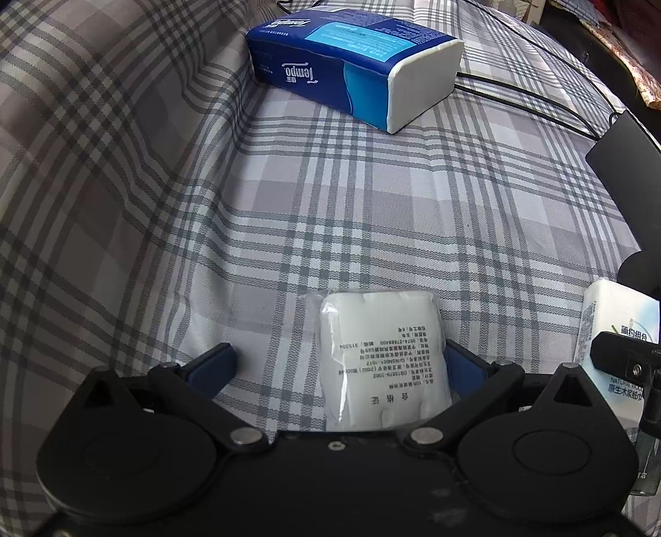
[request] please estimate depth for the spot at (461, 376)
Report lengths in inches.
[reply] 4.4 inches
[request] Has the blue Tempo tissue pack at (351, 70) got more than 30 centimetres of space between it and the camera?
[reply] no
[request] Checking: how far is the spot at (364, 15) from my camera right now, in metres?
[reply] 0.196 metres
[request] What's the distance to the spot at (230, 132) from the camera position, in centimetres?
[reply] 18.7 centimetres
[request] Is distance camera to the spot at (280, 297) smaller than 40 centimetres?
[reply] yes
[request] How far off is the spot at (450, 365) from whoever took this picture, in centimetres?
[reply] 12.0 centimetres
